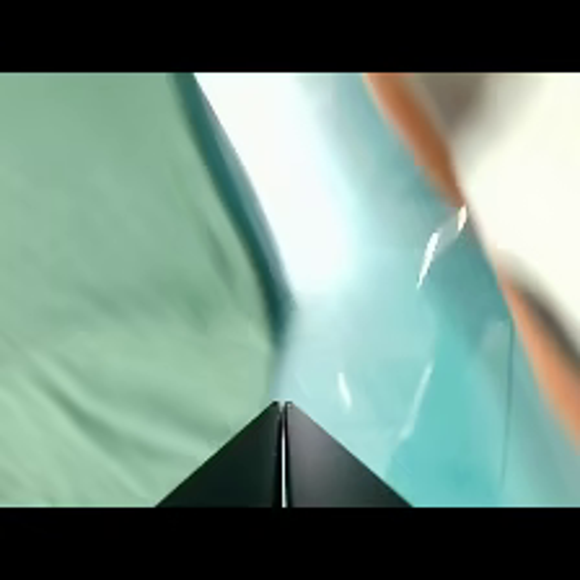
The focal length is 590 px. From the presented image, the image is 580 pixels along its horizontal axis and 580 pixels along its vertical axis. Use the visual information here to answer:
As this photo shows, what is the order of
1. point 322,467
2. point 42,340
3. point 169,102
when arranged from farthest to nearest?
point 42,340
point 169,102
point 322,467

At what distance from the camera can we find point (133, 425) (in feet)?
1.191

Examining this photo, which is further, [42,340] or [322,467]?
[42,340]

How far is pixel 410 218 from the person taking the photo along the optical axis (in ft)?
0.795

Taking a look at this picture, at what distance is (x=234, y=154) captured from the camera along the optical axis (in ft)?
0.806

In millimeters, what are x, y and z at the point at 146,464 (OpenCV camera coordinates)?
(-68, 92, 382)

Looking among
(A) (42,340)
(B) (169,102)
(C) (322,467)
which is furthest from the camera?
(A) (42,340)

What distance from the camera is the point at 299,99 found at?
8.87 inches

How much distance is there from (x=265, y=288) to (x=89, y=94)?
4.47 inches

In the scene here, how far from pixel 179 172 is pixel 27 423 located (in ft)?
0.715

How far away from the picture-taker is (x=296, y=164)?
24.1 cm

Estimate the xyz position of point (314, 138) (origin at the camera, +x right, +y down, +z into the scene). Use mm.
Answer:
(25, -72, 233)

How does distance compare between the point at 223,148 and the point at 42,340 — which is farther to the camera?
the point at 42,340

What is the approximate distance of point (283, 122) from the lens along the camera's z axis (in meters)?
0.232

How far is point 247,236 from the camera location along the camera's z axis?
267 millimetres

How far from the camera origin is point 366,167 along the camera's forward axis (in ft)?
0.768

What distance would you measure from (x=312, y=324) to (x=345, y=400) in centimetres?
4.9

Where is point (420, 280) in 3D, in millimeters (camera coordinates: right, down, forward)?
(74, -18, 258)

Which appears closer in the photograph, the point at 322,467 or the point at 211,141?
the point at 322,467

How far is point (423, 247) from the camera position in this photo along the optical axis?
24.9 centimetres

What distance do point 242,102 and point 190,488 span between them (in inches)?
6.20

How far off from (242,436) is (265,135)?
5.06 inches

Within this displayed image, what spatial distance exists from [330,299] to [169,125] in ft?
0.342
